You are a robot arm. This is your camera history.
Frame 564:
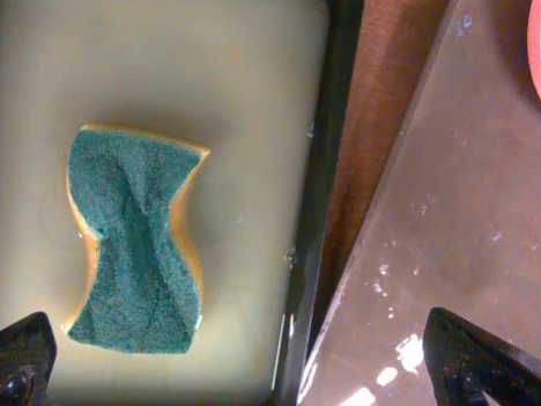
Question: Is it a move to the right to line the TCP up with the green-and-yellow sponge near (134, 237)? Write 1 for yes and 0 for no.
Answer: 0

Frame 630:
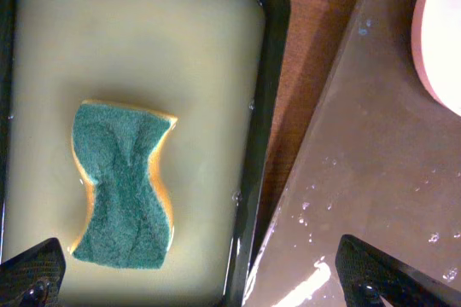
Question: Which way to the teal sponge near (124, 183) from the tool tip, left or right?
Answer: left

